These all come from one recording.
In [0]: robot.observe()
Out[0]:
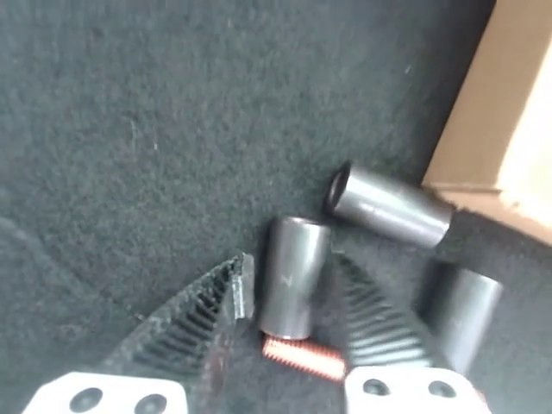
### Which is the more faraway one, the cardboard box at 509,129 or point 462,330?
point 462,330

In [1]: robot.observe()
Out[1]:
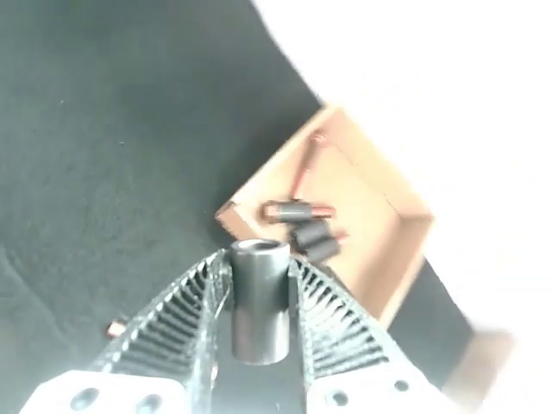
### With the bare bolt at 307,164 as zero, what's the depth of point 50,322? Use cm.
approximately -11.7 cm

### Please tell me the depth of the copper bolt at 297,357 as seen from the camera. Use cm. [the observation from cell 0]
approximately 13.3 cm

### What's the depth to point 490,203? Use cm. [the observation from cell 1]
approximately 34.6 cm

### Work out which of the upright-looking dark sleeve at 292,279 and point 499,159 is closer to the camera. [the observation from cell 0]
point 499,159

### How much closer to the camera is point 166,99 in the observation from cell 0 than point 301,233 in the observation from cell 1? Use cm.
21.1 cm

